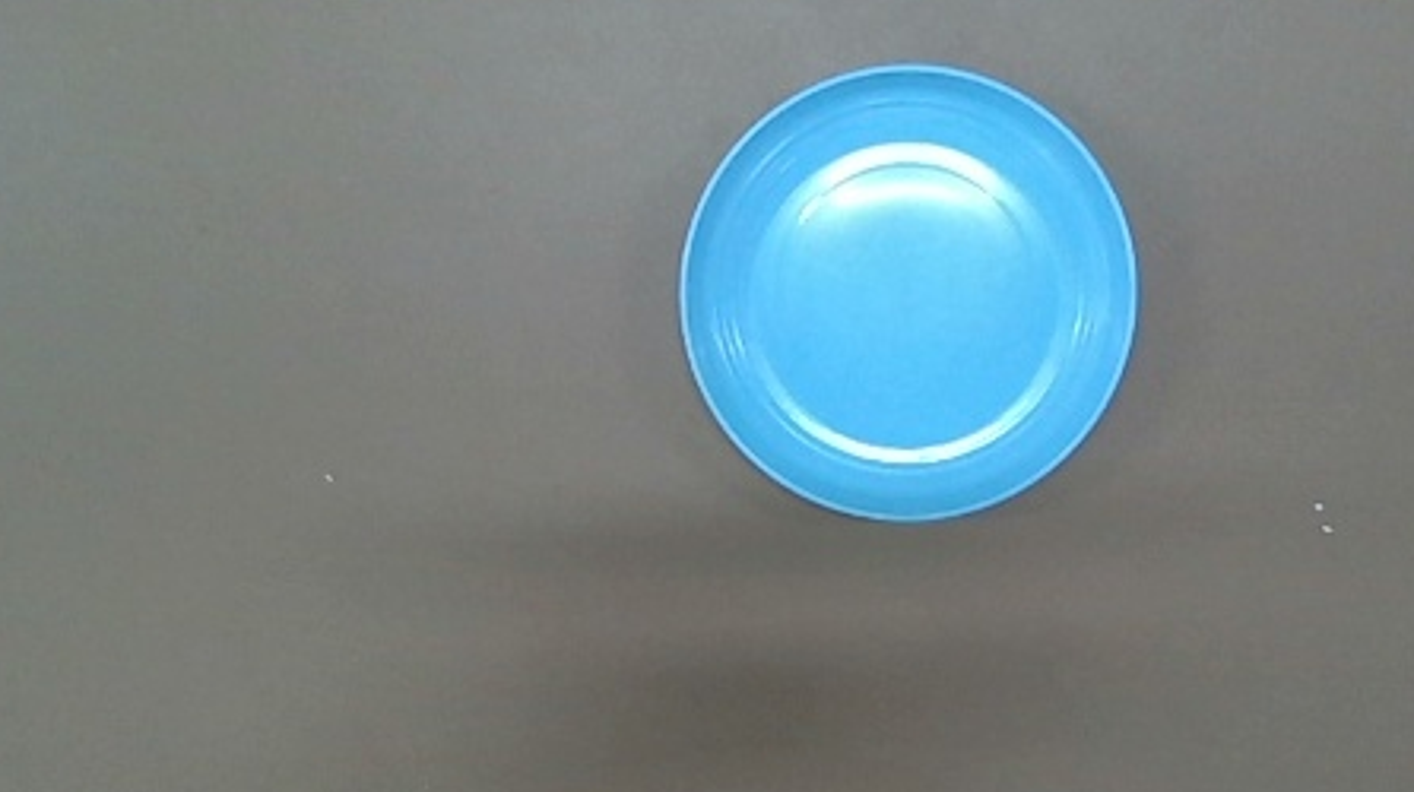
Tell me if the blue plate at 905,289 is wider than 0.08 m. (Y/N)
Y
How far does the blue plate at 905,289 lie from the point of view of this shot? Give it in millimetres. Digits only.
551
